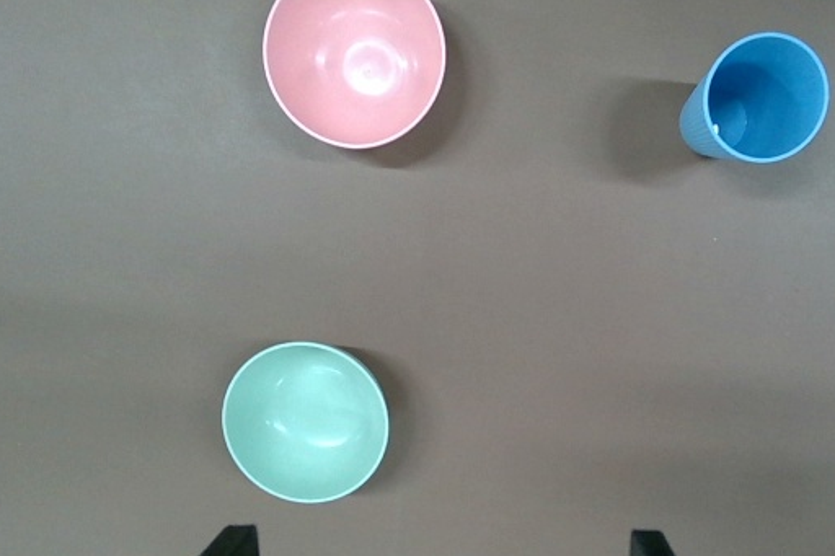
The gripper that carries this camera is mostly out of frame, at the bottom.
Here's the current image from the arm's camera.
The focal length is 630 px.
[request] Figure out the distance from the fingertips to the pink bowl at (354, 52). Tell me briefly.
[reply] Close to 0.444 metres.
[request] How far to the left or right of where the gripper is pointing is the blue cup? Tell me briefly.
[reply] 0.223 metres to the right, more or less.
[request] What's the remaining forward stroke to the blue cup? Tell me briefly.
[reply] 0.339 metres more.
